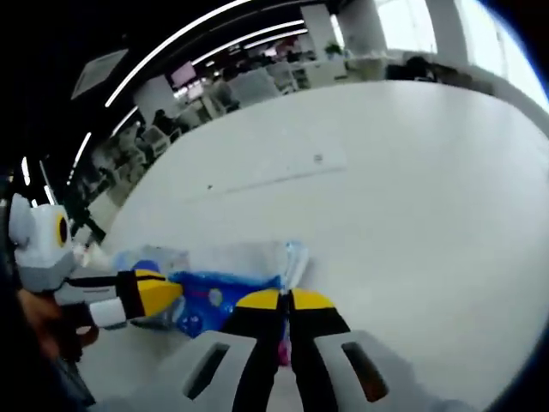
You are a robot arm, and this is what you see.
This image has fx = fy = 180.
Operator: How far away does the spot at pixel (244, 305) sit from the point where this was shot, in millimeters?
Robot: 81 mm.
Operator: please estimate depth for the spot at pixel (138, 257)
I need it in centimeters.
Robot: Approximately 23.2 cm.
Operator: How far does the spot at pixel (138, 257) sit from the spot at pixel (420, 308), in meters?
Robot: Around 0.387 m, point to point.
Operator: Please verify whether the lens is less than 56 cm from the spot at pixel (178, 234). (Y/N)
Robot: Y
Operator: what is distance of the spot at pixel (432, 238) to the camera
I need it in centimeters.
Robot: Roughly 13.6 cm.
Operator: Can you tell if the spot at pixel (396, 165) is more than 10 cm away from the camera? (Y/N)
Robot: Y
